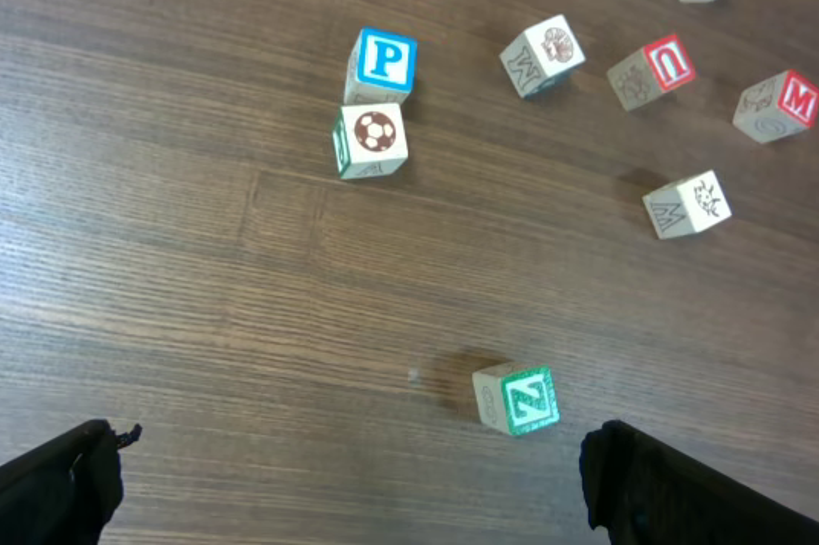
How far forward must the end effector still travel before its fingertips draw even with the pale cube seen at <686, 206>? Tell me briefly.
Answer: Estimated 208 millimeters.
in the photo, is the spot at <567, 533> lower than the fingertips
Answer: Yes.
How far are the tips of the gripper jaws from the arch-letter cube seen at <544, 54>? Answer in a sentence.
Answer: That's about 263 millimeters.
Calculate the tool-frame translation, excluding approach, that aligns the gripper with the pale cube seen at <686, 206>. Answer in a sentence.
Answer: You'd move 194 millimeters to the right and 21 millimeters down.
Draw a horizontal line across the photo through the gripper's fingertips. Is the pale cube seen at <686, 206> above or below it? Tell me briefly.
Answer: The pale cube seen at <686, 206> appears above the gripper's fingertips in the photo.
